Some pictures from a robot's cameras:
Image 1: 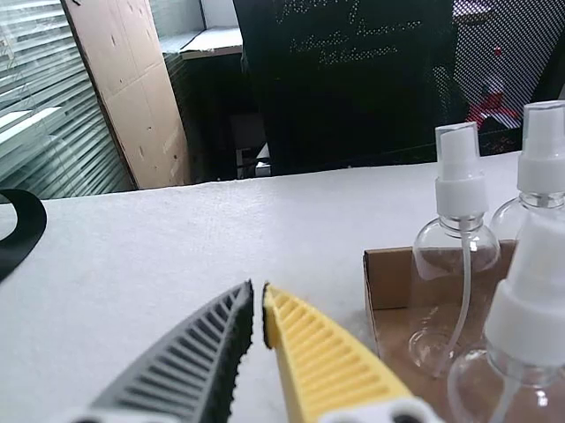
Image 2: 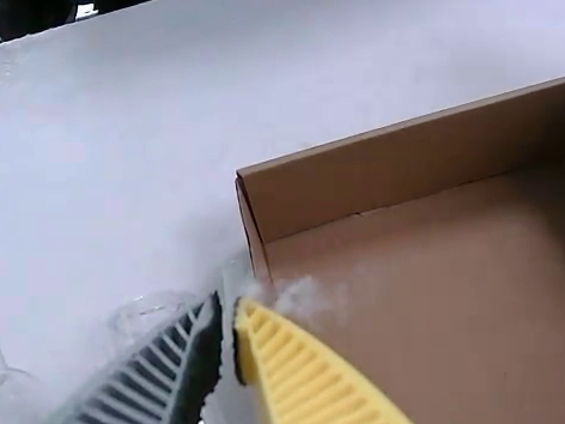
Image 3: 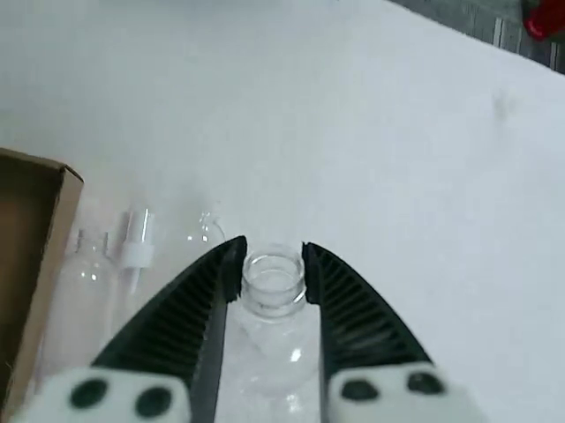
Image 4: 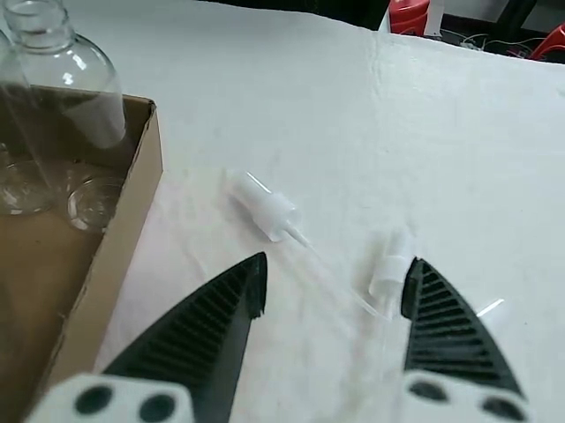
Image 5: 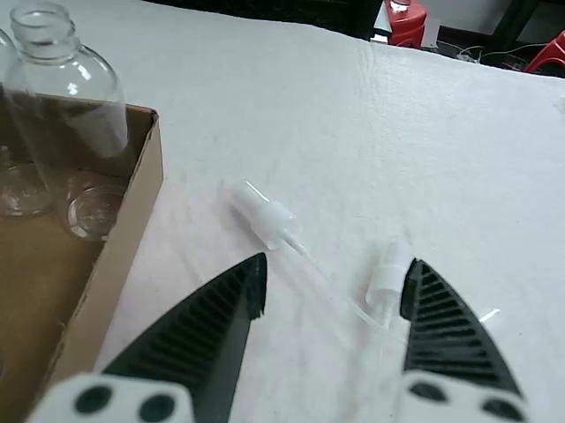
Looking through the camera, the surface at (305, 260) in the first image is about 37.1 cm away.
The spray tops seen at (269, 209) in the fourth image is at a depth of 21.7 cm.
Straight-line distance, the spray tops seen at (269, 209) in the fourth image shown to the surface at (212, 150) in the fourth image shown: 6.7 cm.
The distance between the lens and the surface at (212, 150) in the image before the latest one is 25.8 cm.
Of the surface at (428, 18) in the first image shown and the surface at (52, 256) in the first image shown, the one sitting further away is the surface at (428, 18) in the first image shown.
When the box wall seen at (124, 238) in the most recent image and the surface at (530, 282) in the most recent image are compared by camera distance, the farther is the surface at (530, 282) in the most recent image.
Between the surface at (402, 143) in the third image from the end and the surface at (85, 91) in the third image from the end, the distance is 24.5 cm.
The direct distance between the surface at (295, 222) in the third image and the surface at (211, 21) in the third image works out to 16.7 cm.
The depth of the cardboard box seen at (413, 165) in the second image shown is 24.4 cm.
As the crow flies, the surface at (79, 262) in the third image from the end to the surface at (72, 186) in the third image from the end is 5.4 cm.
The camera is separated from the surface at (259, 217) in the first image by 43.8 cm.
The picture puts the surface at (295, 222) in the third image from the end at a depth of 30.8 cm.
